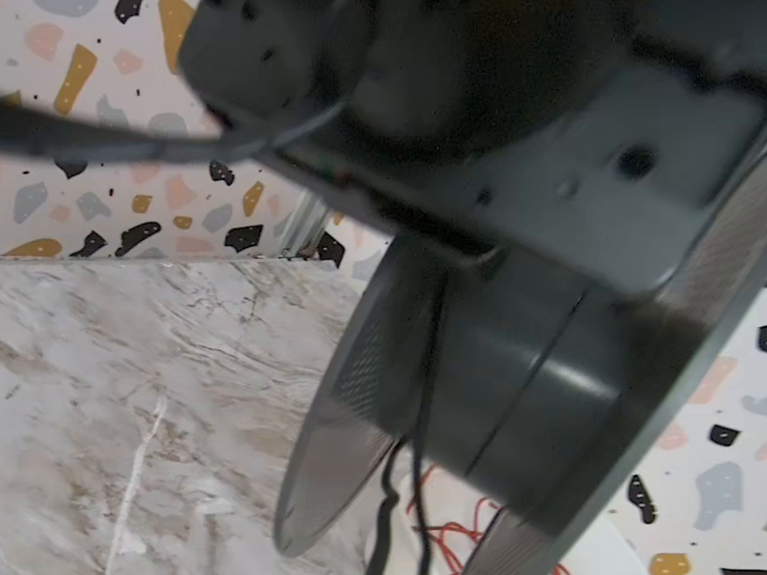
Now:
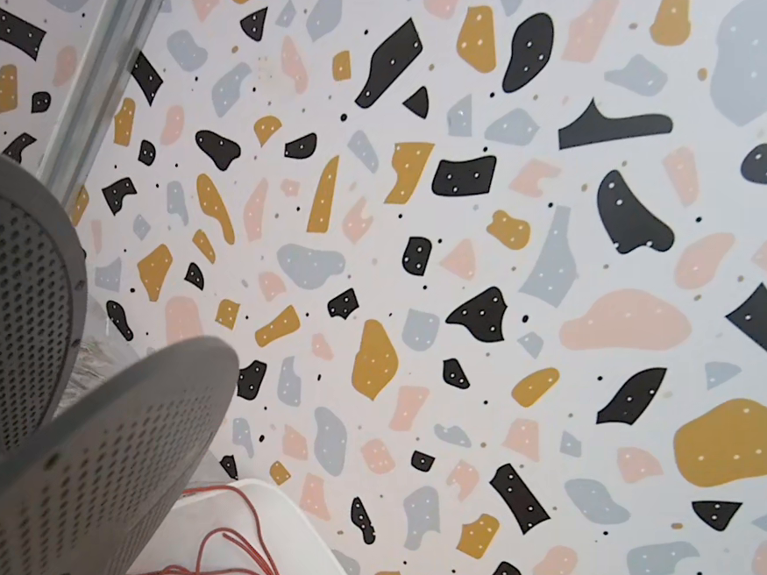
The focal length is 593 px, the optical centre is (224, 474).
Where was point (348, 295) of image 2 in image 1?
hidden
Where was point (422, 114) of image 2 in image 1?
hidden
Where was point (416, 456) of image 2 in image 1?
[716, 430]
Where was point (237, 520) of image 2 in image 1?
hidden
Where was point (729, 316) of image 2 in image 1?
out of view
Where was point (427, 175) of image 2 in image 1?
hidden
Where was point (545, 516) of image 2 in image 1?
out of view
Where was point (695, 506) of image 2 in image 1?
out of view
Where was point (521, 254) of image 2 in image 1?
out of view
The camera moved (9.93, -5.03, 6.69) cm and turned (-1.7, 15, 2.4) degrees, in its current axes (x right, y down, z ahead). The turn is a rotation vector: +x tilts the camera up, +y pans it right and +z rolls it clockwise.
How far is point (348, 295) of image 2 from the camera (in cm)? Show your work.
Match in image 1: hidden, so can't triangulate
Estimated depth ≈ 51.2 cm
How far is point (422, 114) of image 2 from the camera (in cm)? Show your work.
Match in image 1: hidden, so can't triangulate
Estimated depth ≈ 44.7 cm
